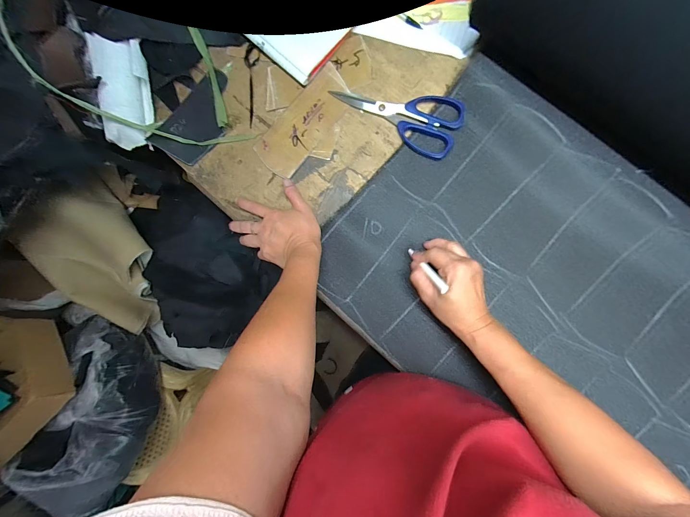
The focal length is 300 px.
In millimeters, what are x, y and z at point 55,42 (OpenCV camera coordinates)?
(-409, -305, 422)

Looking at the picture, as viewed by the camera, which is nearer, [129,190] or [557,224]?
[557,224]

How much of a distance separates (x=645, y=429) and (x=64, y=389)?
3.603 feet

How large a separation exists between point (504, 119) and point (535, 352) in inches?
12.02

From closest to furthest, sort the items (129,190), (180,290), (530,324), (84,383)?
(530,324)
(180,290)
(84,383)
(129,190)

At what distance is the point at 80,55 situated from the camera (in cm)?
42.8

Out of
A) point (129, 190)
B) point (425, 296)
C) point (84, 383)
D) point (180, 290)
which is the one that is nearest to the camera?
point (425, 296)

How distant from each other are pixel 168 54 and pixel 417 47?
1.194 ft

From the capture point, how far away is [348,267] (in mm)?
420

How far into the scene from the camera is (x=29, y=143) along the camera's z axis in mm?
463

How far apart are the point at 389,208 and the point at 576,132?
0.789ft

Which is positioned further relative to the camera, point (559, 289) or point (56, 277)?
point (56, 277)

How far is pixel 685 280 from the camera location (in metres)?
0.360

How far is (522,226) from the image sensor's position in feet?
1.295

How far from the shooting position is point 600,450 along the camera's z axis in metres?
0.251

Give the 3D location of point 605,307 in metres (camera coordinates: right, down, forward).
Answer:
(0.330, 0.062, 0.378)

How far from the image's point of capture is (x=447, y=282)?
33.2 cm

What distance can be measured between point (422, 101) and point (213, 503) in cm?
45.9

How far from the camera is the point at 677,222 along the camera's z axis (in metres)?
0.352

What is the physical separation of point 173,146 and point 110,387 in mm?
590

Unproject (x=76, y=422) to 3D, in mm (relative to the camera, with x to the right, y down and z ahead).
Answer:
(-586, 357, 651)

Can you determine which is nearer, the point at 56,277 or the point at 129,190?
the point at 56,277

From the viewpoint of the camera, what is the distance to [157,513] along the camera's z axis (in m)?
0.126
